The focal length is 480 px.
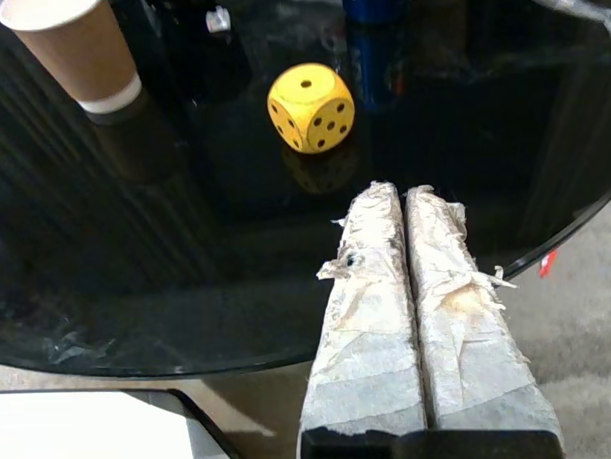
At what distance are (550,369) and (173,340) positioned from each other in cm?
54.8

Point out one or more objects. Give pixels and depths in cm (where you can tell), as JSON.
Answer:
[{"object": "die", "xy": [311, 108], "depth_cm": 34.0}, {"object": "black glass table", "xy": [589, 95]}]

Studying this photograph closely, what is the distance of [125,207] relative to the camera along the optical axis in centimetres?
38.4

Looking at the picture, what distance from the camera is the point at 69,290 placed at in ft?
1.150

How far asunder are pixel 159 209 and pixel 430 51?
0.885 ft

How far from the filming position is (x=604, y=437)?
1.901ft

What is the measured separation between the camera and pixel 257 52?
0.462 metres

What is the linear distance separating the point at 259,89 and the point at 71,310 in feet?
0.760

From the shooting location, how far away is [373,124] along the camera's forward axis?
1.278ft

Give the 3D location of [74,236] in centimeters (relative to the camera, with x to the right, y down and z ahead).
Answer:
(-17.0, 0.5, 37.7)

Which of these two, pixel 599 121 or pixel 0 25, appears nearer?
pixel 599 121

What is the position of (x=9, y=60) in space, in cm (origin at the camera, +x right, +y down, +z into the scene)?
(-29.7, -17.1, 51.9)

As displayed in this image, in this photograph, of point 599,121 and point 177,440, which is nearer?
point 599,121

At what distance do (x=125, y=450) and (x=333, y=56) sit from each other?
0.416 m

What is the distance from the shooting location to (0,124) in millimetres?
465

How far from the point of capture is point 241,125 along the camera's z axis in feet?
1.351

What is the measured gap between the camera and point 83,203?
0.394 meters

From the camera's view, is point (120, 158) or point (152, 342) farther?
point (120, 158)
